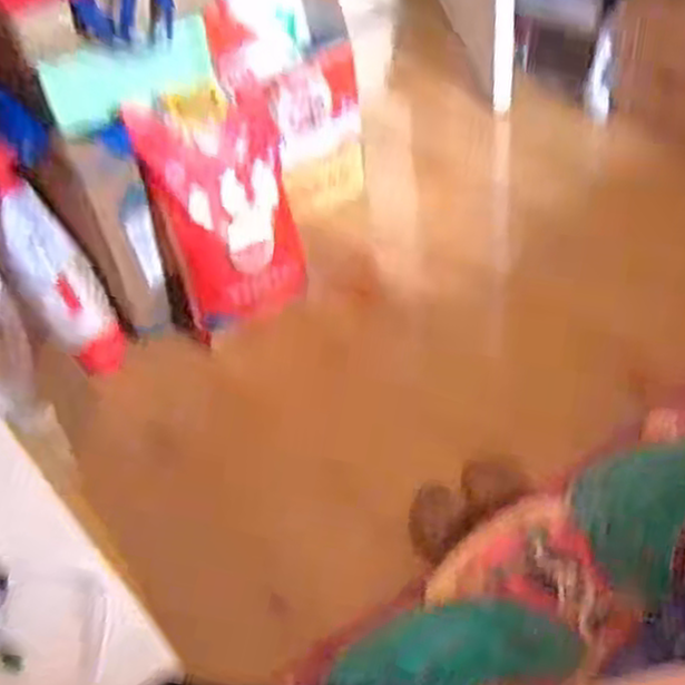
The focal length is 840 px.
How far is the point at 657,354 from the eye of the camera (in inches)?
73.02

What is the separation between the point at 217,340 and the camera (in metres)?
1.533

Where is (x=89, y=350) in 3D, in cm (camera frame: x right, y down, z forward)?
(-42.3, 2.3, 152.9)

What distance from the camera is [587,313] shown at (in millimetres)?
2012

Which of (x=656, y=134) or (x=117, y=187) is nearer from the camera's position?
(x=117, y=187)

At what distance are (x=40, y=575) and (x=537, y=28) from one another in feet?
5.845

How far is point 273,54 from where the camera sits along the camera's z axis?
1.897m

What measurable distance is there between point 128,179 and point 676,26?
1.137m

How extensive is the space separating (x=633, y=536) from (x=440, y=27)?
2422 mm

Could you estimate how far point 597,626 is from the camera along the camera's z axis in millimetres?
551

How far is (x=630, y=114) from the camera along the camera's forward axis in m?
1.889

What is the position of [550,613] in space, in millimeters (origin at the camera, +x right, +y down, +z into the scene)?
(151, 195, 571)

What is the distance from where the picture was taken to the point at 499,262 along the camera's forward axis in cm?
222.6

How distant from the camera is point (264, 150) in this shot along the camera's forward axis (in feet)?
4.963

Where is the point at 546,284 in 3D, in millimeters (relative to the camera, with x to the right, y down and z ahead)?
(524, -140, 2107)

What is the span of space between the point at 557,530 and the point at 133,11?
3.549 ft

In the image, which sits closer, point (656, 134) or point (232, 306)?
point (232, 306)

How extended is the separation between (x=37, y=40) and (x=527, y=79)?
117.5 centimetres

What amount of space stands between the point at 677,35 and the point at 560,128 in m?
0.352

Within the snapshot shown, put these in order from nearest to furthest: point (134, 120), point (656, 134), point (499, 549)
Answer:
point (499, 549) → point (134, 120) → point (656, 134)

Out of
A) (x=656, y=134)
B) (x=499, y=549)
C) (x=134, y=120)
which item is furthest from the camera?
(x=656, y=134)

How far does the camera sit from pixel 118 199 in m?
1.466
